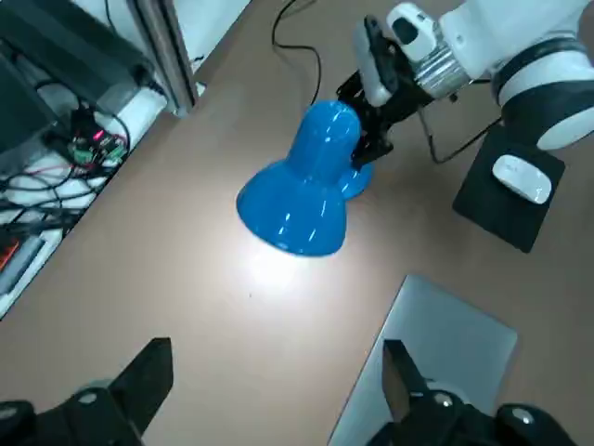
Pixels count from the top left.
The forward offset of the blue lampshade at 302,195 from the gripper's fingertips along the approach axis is 173 millimeters.
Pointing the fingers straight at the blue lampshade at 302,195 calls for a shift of 8 millimeters to the right and 58 millimeters up.
